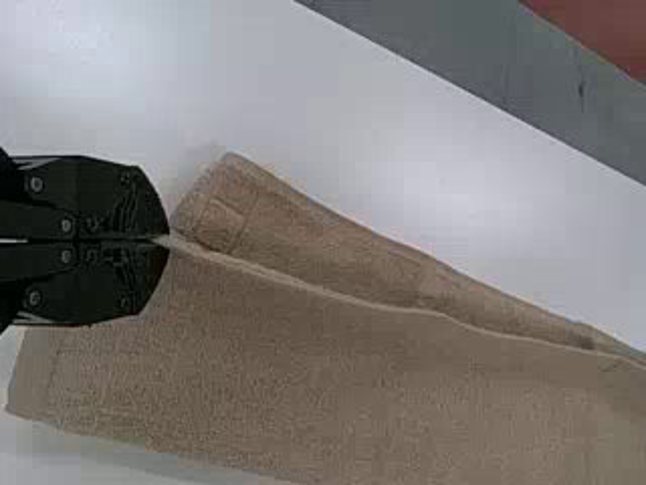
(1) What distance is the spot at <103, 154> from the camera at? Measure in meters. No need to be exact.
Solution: 0.29 meters
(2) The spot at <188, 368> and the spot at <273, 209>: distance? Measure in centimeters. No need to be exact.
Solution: 12 centimeters
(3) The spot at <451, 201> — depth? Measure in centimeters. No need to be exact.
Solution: 40 centimeters
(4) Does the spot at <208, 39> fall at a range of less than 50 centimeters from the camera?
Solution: yes
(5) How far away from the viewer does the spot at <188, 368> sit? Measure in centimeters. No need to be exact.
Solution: 26 centimeters
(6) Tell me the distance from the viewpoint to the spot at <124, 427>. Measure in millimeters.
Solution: 241 millimeters
